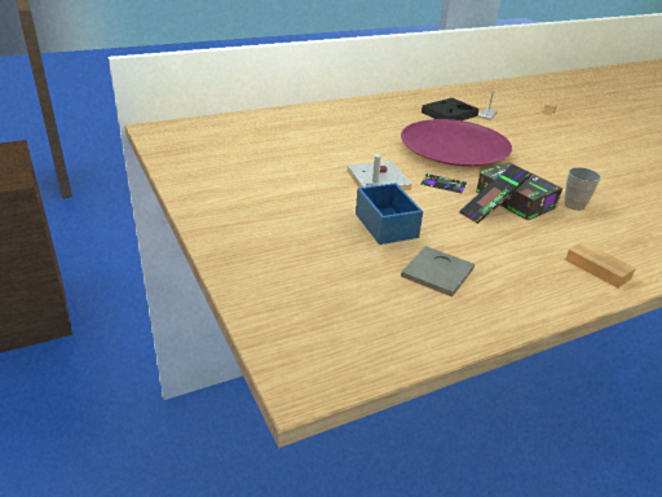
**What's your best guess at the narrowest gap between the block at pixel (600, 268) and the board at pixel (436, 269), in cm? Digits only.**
17

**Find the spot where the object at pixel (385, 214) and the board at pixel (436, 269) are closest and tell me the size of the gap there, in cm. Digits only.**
4

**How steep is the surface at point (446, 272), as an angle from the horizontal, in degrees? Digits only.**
2

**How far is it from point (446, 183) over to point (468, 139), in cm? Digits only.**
24

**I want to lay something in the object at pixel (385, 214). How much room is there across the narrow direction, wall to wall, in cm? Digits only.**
7

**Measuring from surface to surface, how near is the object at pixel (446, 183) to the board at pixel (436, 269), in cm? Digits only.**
23

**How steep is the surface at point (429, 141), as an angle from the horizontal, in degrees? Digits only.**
0

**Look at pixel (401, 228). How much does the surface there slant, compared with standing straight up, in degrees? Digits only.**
0

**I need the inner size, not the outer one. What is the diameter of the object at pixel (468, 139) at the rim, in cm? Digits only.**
24

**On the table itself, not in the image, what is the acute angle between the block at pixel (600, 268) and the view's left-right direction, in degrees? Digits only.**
51

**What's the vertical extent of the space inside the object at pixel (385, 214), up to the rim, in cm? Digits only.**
5

